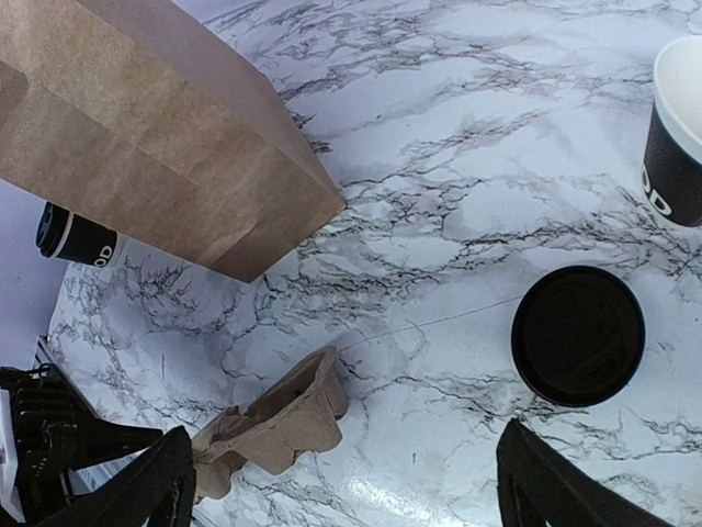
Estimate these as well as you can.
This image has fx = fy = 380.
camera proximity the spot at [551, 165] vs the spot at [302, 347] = The spot at [551, 165].
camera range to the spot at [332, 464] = 26.0 cm.
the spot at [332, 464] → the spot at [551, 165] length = 28.0 cm.
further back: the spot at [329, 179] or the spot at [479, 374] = The spot at [329, 179].
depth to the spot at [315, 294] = 31.3 cm.
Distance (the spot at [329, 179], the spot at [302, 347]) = 14.8 cm.
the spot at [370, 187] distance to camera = 32.0 cm.
